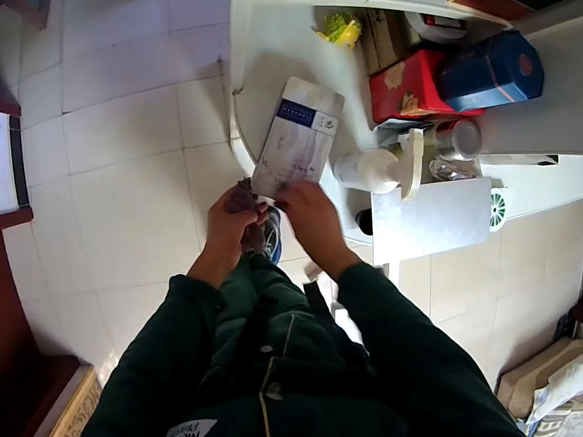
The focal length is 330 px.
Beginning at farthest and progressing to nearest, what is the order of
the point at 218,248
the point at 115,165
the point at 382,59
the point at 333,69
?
the point at 115,165 > the point at 333,69 > the point at 382,59 > the point at 218,248

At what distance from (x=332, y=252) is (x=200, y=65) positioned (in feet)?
4.085

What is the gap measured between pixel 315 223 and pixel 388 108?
0.267 meters

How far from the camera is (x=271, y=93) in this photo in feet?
1.823

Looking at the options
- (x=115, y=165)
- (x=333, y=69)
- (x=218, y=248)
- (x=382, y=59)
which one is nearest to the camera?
(x=218, y=248)

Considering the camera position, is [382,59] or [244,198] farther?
[382,59]

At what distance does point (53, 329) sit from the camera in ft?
4.164

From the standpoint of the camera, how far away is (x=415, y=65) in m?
0.423

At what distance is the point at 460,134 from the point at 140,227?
135.3 centimetres

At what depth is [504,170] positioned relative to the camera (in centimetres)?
70.2

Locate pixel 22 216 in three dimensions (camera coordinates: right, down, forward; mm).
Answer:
(-1293, -19, 1166)

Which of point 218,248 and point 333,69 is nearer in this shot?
point 218,248

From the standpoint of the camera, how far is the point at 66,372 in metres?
1.308

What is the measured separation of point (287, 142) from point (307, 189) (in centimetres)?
9.0

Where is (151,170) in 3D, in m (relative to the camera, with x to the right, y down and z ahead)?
(-0.625, -0.219, 1.353)

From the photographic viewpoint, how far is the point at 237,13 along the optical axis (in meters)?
0.517

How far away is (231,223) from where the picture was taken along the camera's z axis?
0.452 meters

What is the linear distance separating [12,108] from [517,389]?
3818mm

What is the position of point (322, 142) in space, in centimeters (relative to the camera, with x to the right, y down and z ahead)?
(5.0, -12.0, 50.8)

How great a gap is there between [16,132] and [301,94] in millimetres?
1470

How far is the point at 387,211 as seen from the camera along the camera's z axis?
54.7cm

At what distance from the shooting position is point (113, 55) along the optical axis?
122.3cm

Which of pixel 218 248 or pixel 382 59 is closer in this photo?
pixel 218 248
